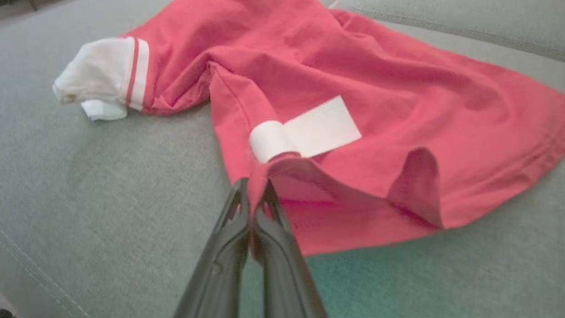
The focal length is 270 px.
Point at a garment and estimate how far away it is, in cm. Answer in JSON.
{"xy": [467, 129], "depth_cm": 19.1}
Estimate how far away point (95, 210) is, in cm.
19.0
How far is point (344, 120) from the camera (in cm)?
20.1
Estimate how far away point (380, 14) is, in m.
0.503
